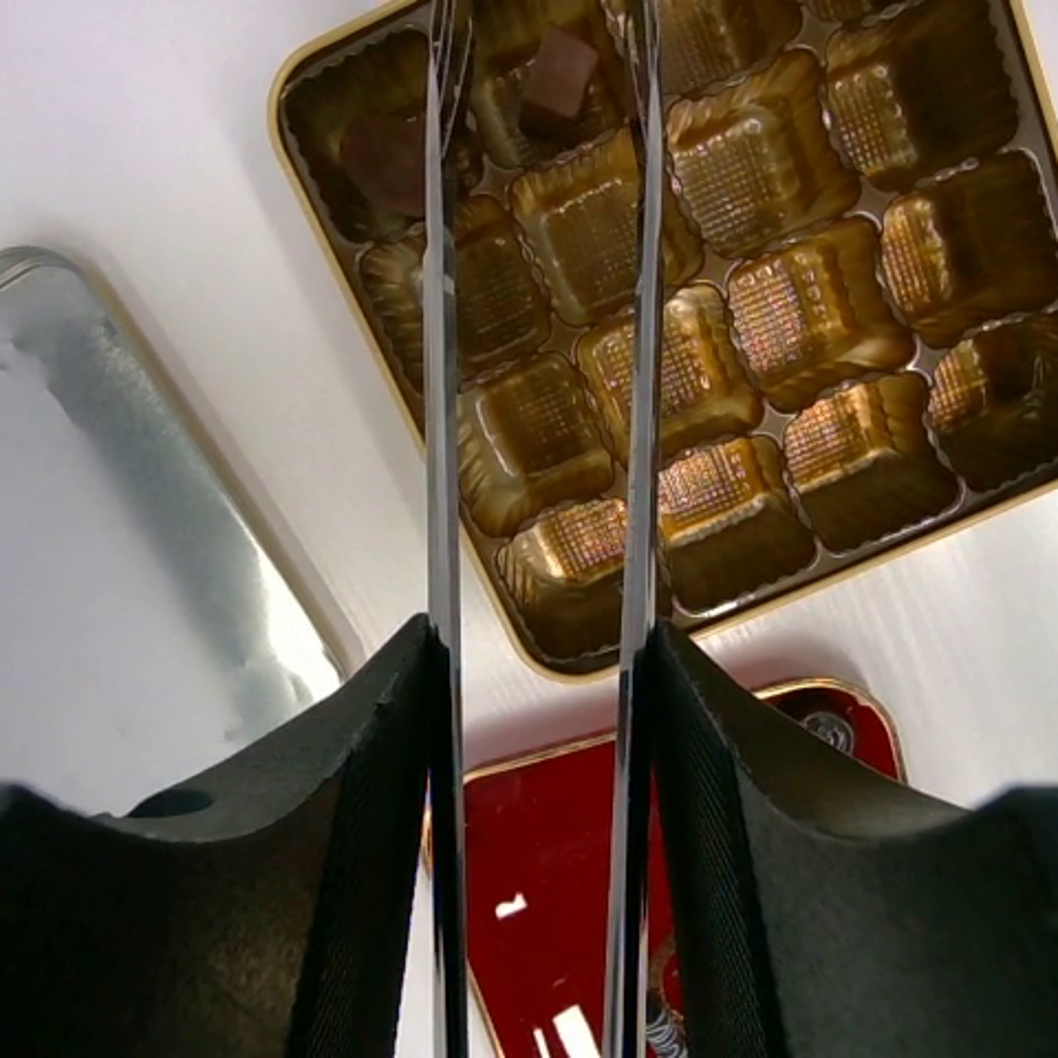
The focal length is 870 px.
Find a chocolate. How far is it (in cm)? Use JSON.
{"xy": [565, 65], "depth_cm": 22.2}
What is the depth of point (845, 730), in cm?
29.4
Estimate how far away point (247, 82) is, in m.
0.262
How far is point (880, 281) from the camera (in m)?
0.237
